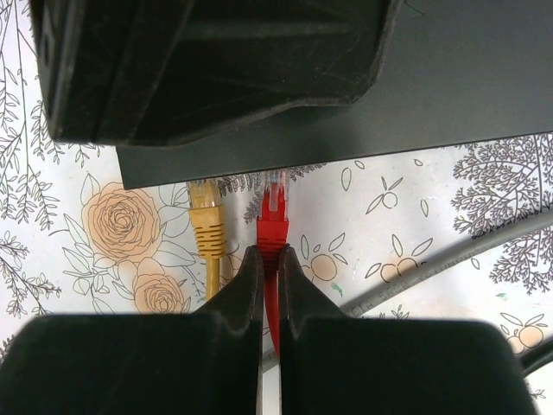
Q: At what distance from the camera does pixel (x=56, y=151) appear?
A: 163 millimetres.
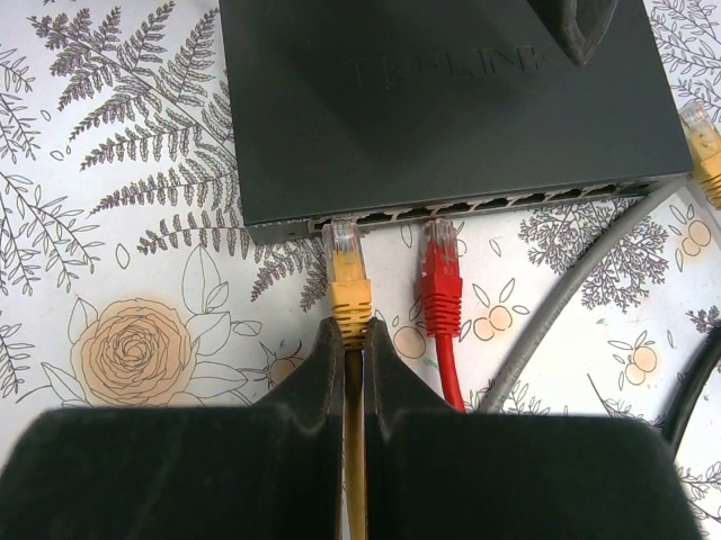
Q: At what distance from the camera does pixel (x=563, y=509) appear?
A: 30 millimetres.
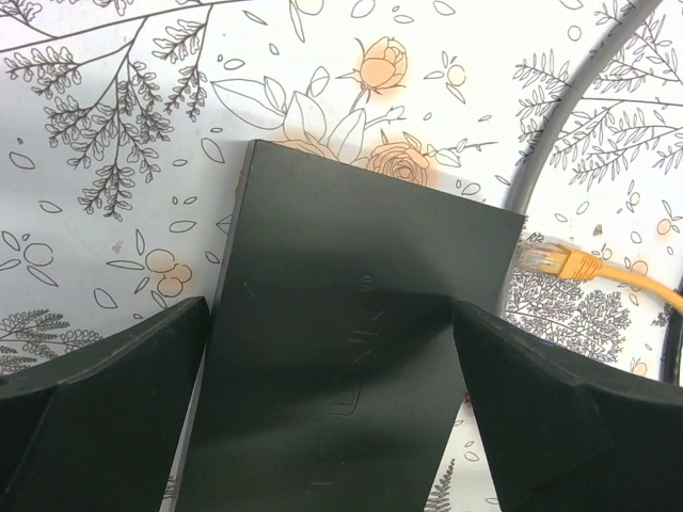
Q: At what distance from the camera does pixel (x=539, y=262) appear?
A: 183 millimetres.
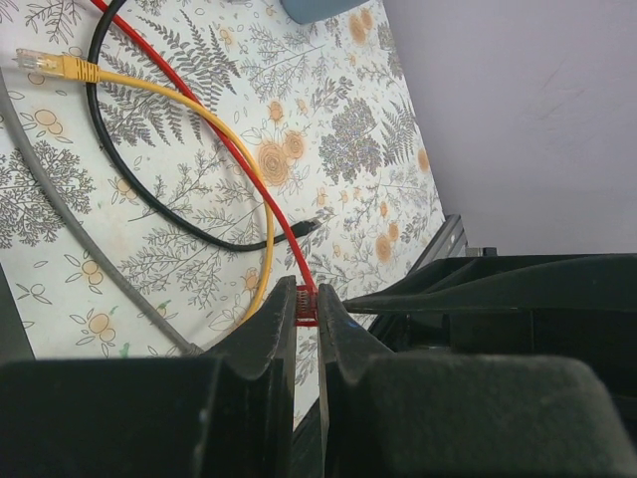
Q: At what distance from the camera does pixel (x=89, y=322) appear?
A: 247 millimetres.
